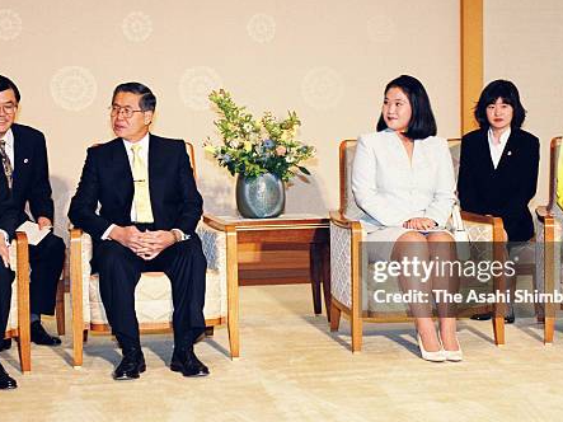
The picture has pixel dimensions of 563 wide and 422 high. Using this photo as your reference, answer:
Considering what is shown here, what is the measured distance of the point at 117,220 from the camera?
4948 mm

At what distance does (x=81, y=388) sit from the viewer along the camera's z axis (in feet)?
14.2

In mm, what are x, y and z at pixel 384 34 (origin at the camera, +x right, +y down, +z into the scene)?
(707, -1208, 7069)

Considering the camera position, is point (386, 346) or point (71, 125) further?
point (71, 125)

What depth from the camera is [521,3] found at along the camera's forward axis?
282 inches

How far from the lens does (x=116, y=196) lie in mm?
4950

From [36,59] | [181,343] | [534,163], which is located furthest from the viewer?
[36,59]

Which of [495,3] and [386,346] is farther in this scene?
[495,3]

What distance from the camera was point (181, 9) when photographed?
685 centimetres

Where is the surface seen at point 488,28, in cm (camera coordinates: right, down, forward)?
(144, -127, 714)

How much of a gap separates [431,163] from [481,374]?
117cm

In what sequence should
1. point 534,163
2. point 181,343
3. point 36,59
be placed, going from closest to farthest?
1. point 181,343
2. point 534,163
3. point 36,59

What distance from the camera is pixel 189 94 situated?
689cm

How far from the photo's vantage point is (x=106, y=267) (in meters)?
4.56

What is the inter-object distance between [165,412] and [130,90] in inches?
64.8

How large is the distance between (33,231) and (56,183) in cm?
170

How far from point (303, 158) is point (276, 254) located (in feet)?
5.24

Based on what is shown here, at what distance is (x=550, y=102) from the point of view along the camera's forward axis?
284 inches

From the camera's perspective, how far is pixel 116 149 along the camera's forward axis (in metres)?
4.99

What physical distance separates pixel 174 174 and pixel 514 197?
6.04ft

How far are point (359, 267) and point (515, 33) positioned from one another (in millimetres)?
3014

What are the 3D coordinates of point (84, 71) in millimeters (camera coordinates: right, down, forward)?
(-1287, -910, 6748)
